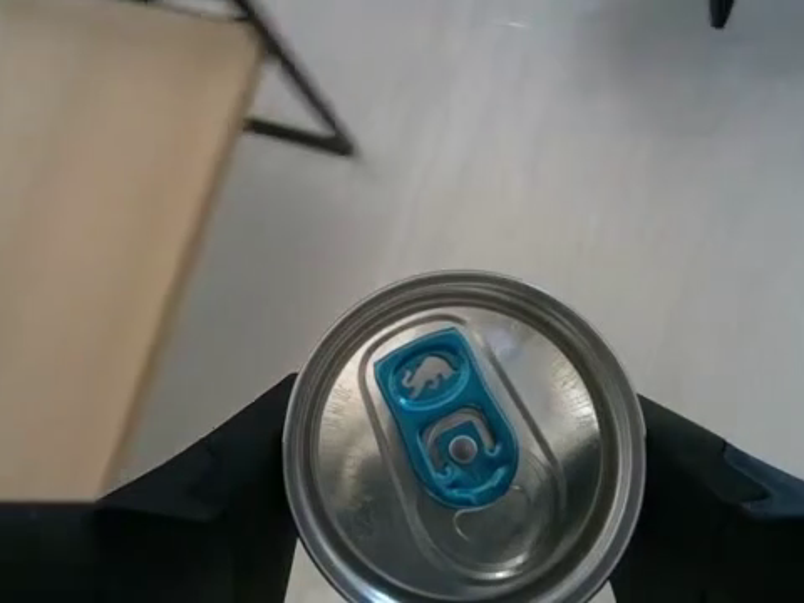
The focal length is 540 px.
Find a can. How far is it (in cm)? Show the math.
Location: (464, 429)
Edges: (283, 438), (643, 435)
Size in pixels = √((643 − 283)² + (438 − 435)²) = 360 px
Physical size ≈ 5.1 cm
Depth = focal length × physical size / size in pixels = 540 × 5.1 / 360 = 7.7 cm
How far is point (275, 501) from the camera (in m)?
0.079
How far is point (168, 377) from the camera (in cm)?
40.2
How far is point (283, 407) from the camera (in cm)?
8.8
